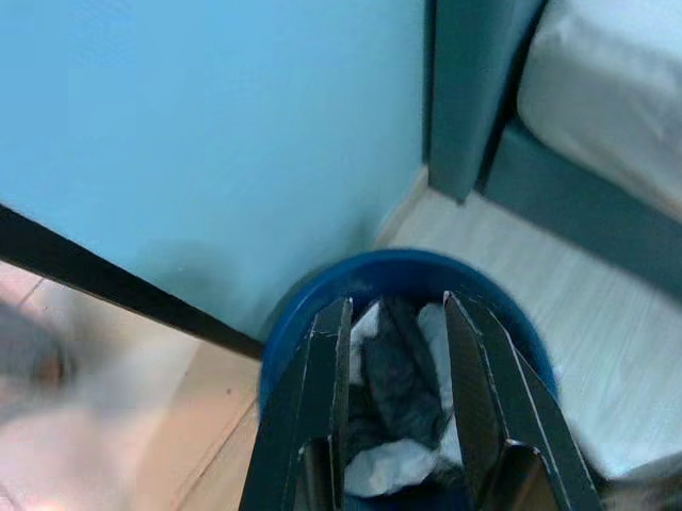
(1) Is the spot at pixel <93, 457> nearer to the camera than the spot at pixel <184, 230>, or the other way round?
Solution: The nearer one is the spot at pixel <184, 230>.
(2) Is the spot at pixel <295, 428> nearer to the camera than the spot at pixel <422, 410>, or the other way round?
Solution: The nearer one is the spot at pixel <295, 428>.
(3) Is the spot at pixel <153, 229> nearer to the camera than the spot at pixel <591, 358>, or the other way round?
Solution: The nearer one is the spot at pixel <153, 229>.
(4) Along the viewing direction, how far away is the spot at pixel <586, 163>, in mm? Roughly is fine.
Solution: It's 522 millimeters away.
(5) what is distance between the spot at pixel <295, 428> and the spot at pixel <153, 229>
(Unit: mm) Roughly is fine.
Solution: It's about 274 millimeters.
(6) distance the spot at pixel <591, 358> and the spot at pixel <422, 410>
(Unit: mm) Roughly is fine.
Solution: Close to 310 millimeters.
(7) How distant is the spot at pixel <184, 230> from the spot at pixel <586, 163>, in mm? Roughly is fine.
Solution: Just about 464 millimeters.
